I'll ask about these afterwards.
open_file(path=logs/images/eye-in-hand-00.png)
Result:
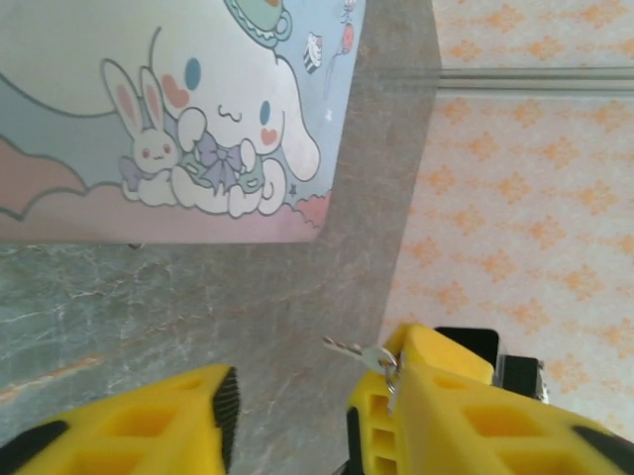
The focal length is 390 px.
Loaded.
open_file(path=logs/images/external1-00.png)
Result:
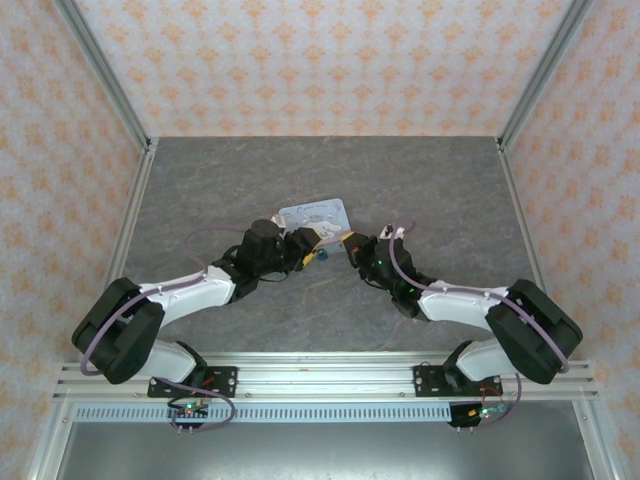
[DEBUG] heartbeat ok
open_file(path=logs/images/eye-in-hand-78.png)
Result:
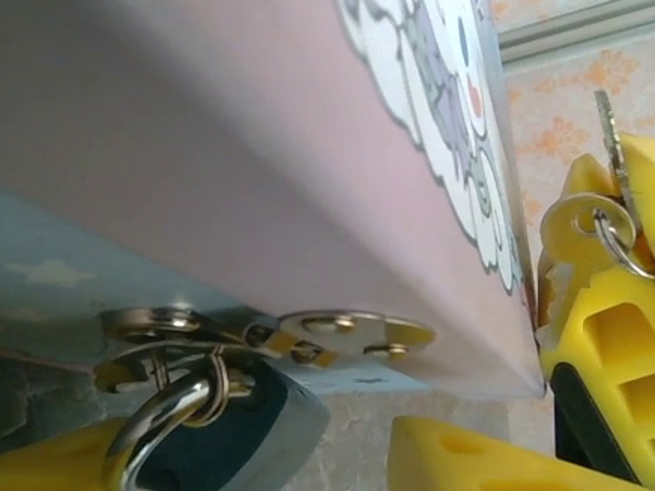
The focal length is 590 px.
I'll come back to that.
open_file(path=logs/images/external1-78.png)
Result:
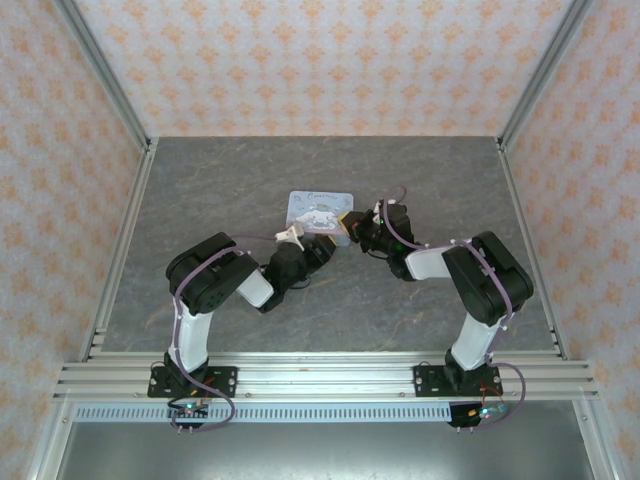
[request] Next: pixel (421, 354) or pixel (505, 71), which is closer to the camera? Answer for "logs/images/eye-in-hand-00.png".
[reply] Pixel (421, 354)
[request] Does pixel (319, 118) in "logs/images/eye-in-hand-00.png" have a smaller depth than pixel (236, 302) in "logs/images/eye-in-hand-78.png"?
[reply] No
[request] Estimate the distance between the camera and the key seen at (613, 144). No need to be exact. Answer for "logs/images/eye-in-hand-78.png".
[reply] 0.11 metres
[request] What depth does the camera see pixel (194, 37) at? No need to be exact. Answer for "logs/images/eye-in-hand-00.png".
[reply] 0.10 metres
